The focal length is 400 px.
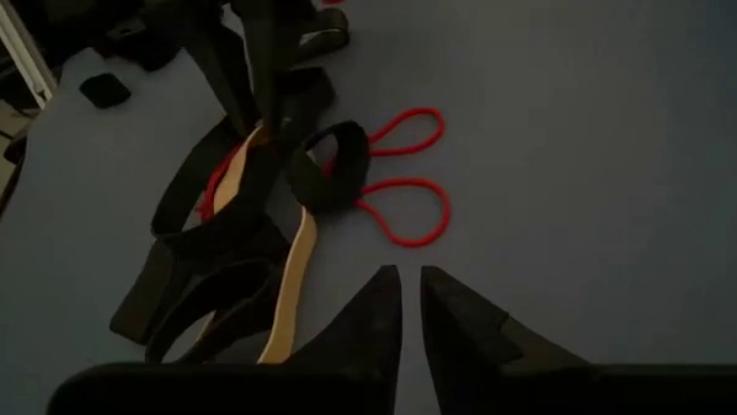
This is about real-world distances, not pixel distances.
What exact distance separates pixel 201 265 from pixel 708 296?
0.201 meters

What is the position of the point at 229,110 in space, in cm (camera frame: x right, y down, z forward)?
(-7.5, -5.3, 21.9)

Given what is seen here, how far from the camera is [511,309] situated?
5.61 inches

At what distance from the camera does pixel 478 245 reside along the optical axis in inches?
6.37

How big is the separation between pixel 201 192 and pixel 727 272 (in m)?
0.230

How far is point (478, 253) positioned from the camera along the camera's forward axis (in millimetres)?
160

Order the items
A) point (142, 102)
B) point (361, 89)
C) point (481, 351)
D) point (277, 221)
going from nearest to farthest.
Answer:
point (481, 351) < point (277, 221) < point (361, 89) < point (142, 102)

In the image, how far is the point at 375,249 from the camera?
0.179m

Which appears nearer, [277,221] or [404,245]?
[404,245]

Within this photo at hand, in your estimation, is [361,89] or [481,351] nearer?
[481,351]

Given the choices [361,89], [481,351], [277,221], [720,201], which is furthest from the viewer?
[361,89]

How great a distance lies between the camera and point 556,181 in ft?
0.542

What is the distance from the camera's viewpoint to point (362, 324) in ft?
0.230

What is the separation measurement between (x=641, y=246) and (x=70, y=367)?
0.883 feet

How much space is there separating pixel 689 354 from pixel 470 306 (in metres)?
0.088

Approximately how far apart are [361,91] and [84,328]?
0.208 meters

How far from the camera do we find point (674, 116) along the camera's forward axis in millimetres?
162

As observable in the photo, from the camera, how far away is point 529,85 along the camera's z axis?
202 mm

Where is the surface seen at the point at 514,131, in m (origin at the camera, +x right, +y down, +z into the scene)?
(0.069, -0.036, 0.188)

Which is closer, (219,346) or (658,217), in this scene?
(658,217)

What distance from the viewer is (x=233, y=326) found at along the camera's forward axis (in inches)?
6.38

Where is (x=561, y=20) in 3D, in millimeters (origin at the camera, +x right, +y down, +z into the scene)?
(108, -104, 221)

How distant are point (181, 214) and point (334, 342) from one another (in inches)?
6.97
